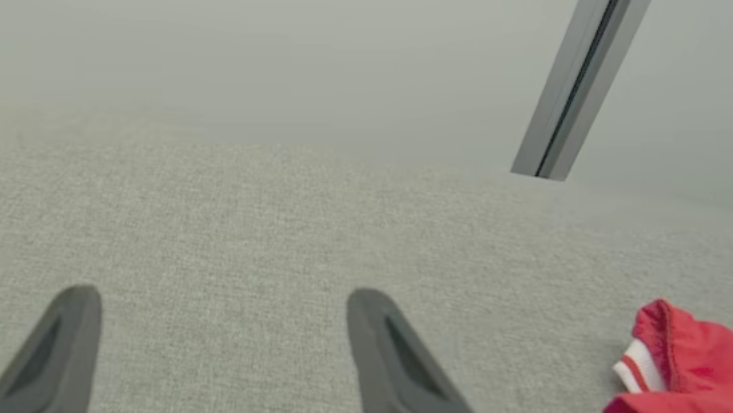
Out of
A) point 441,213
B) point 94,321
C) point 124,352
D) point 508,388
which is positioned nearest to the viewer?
point 94,321

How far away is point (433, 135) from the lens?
0.777 m

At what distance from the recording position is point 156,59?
71.5cm

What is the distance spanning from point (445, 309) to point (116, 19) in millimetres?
562

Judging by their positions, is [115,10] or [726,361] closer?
[726,361]

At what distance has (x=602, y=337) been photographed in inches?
11.76

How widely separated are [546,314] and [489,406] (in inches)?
2.98

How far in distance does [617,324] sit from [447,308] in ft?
0.257

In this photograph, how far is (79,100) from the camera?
0.732 metres

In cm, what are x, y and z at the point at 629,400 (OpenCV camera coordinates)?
(8.4, 6.3, 22.4)

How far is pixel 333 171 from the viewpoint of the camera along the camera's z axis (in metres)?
0.409

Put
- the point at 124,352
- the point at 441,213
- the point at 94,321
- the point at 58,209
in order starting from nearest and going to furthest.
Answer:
1. the point at 94,321
2. the point at 124,352
3. the point at 58,209
4. the point at 441,213

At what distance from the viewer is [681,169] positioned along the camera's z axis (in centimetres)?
80.9

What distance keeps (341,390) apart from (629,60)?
62.3 cm

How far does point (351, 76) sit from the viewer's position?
2.416 feet

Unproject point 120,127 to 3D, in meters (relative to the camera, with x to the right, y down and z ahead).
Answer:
(-0.162, -0.054, 0.419)

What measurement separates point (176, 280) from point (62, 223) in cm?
7.0

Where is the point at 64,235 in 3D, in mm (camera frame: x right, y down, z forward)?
(-137, 12, 279)

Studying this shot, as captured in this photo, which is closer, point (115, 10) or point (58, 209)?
point (58, 209)

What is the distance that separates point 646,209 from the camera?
0.452 m

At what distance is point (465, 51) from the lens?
73.1cm

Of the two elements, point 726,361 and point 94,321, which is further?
point 726,361

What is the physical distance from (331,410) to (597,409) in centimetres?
10.3
